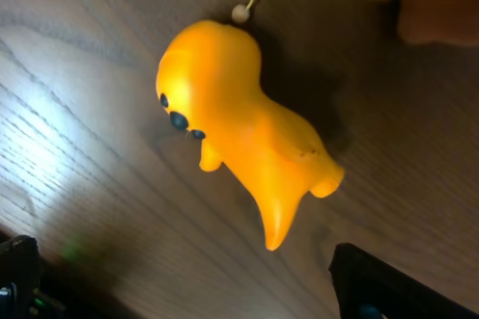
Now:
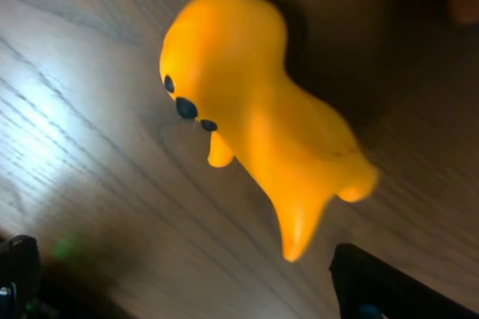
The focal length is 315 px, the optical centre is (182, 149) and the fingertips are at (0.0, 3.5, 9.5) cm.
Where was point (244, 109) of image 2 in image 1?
[228, 120]
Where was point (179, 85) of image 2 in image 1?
[172, 101]
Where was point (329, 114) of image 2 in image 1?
[300, 122]
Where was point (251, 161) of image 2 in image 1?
[236, 165]
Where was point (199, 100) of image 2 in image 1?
[190, 113]
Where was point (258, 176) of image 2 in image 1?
[242, 178]
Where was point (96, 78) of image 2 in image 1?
[101, 96]
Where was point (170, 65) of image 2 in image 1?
[165, 84]
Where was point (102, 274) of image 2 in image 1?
[107, 272]
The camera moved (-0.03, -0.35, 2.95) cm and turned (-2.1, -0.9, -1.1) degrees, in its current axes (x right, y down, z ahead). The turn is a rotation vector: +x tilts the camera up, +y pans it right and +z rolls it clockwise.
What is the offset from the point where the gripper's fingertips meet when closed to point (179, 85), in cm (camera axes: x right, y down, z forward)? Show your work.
Same point in image 1: (172, 101)
Lens distortion: small
With the camera's turn undone = (172, 101) rotated by (2.1, 0.9, 1.1) degrees = (178, 89)
Parallax in y = 89 - 85 = 4 px, too small to triangulate
Estimated depth ≈ 14.6 cm
Right of the camera = (x - centre x) * depth / focal length = (179 - 182) * 14.6 / 315 = -0.1 cm
Down from the camera = (y - centre y) * depth / focal length = (85 - 149) * 14.6 / 315 = -3.0 cm
Offset = (right, down, depth) - fingertips = (-0.1, -3.0, 14.6) - (0.0, 3.5, 9.5) = (-0.1, -6.5, 5.1) cm
Between the fingers? no
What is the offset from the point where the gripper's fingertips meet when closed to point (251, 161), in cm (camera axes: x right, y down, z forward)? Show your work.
Same point in image 1: (236, 165)
Lens distortion: small, but the point shifts too little to triangulate reliably
Estimated depth ≈ 16.8 cm
Right of the camera = (x - centre x) * depth / focal length = (251 - 182) * 16.8 / 315 = 3.7 cm
Down from the camera = (y - centre y) * depth / focal length = (161 - 149) * 16.8 / 315 = 0.6 cm
Offset = (right, down, depth) - fingertips = (3.7, 0.6, 16.8) - (0.0, 3.5, 9.5) = (3.7, -2.9, 7.3) cm
Between the fingers? no
